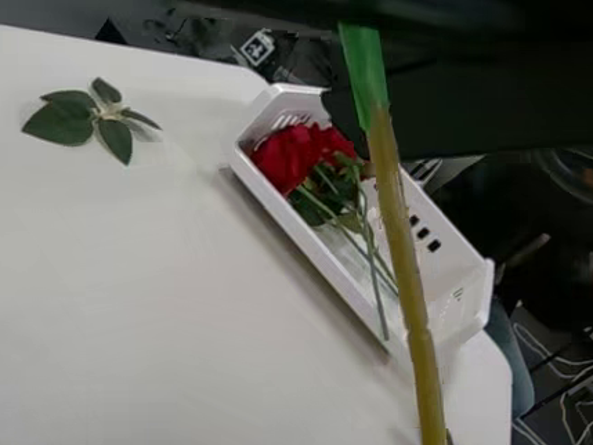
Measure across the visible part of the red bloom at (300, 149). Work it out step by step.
Actual size ≈ 6.2 cm
Edges: (288, 127), (311, 169)
Apparent size = √((311 − 288)² + (169 − 127)²) = 48 px
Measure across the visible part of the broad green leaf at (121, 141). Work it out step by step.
Actual size ≈ 4.5 cm
Edges: (104, 119), (131, 155)
Apparent size = √((131 − 104)² + (155 − 119)²) = 45 px
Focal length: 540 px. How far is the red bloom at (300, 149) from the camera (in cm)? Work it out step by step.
Distance = focal length × actual size ÷ apparent size = 540 × 6.2 ÷ 48 = 69.8 cm
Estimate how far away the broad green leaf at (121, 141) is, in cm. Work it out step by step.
Distance = focal length × actual size ÷ apparent size = 540 × 4.5 ÷ 45 = 54.0 cm
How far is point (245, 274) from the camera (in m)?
0.544
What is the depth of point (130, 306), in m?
0.406
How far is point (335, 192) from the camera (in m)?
0.725
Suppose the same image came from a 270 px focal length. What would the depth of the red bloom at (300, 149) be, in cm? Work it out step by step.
Distance = focal length × actual size ÷ apparent size = 270 × 6.2 ÷ 48 = 34.9 cm
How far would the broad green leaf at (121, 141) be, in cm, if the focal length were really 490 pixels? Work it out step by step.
Distance = focal length × actual size ÷ apparent size = 490 × 4.5 ÷ 45 = 49.0 cm
